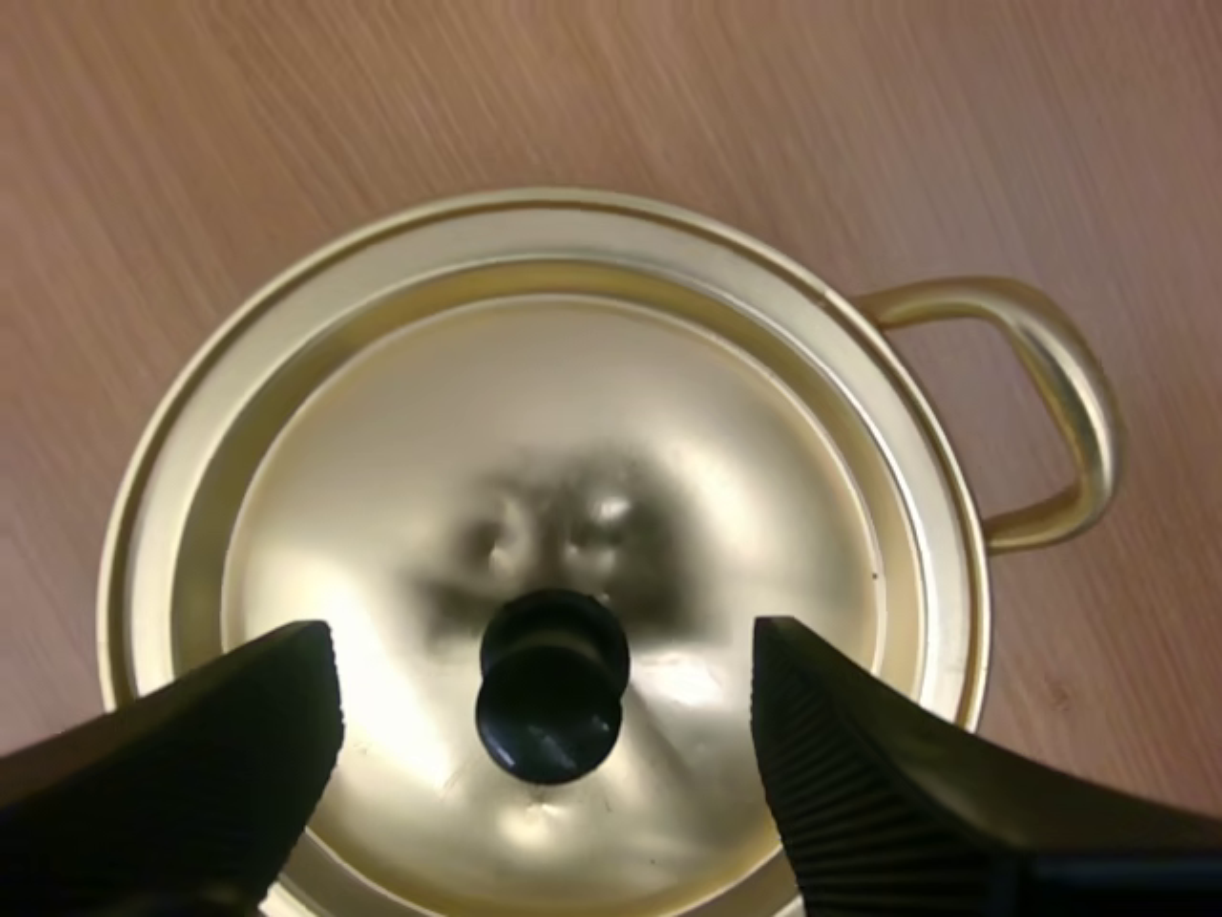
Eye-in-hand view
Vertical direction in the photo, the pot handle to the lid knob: down.
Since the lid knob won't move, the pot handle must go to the left in the image to meet it.
